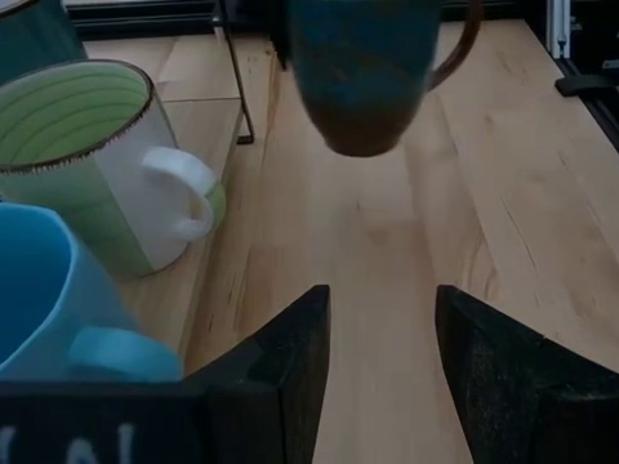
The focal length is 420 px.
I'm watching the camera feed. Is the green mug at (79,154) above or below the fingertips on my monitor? The green mug at (79,154) appears above the fingertips in the picture.
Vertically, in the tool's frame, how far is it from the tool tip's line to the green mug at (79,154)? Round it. The green mug at (79,154) is 1 inch up.
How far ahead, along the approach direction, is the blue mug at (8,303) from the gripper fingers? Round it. 3 inches or so.
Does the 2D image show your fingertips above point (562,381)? Yes.
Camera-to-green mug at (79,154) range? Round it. About 7 inches.
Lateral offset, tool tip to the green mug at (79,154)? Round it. Just about 5 inches to the left.
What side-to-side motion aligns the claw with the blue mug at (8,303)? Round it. It comes to 7 inches to the left.
